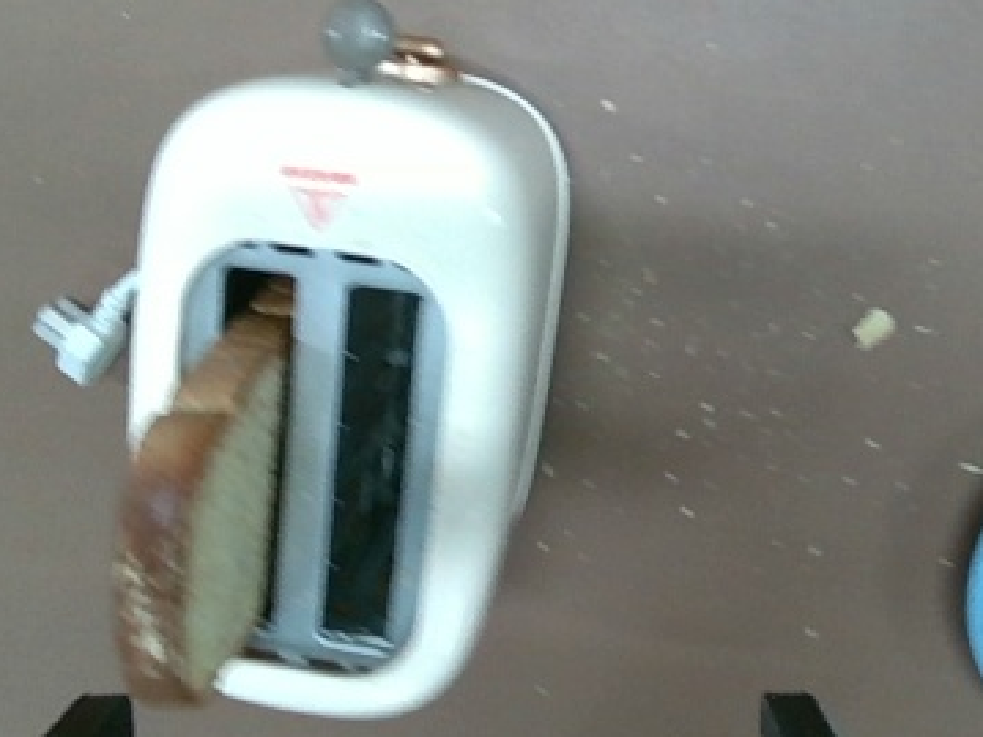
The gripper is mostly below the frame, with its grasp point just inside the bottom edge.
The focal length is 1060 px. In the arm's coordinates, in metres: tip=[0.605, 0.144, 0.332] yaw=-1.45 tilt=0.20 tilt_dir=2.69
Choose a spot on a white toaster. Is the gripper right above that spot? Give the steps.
White toaster: at (395, 182)
Where the gripper would land: (576, 263)
Offset right in the picture ≈ -0.046 m
Offset up in the picture ≈ 0.059 m
Picture right, in the arm's axes = (cos(yaw), sin(yaw)) = (cos(-1.45), sin(-1.45)) = (0.121, -0.993)
Picture up, in the arm's axes = (-sin(yaw), cos(yaw)) = (0.993, 0.121)
Move = offset right × picture right + offset up × picture up = -0.046 × (0.121, -0.993) + 0.059 × (0.993, 0.121) = (0.053, 0.053) m
Goal = tip + move = (0.605, 0.144) + (0.053, 0.053) = (0.658, 0.197) m
Length of the move = √(0.053² + 0.053²) = 0.075 m
Lined up (within 0.02 m)? 0.075 ≥ 0.02, so no
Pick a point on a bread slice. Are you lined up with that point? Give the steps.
Bread slice: at (201, 489)
Where the gripper would land: (576, 263)
Offset right in the picture ≈ -0.091 m
Offset up in the picture ≈ -0.016 m
Picture right, in the arm's axes = (cos(yaw), sin(yaw)) = (cos(-1.45), sin(-1.45)) = (0.121, -0.993)
Picture up, in the arm's axes = (-sin(yaw), cos(yaw)) = (0.993, 0.121)
Move = offset right × picture right + offset up × picture up = -0.091 × (0.121, -0.993) + (-0.016) × (0.993, 0.121) = (-0.027, 0.088) m
Goal = tip + move = (0.605, 0.144) + (-0.027, 0.088) = (0.578, 0.232) m
Length of the move = √((-0.027)² + 0.088²) = 0.092 m
Lined up (within 0.02 m)? 0.092 ≥ 0.02, so no
